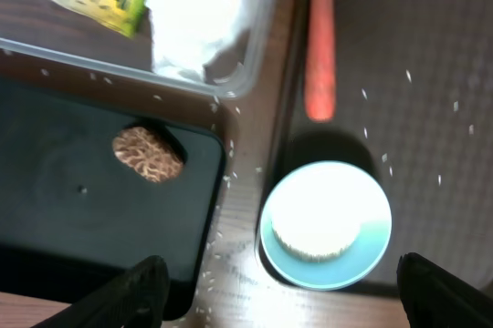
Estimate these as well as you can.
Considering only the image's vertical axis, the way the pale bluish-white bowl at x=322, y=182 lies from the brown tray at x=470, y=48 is down.
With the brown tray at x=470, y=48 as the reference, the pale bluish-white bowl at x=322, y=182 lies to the left in the picture.
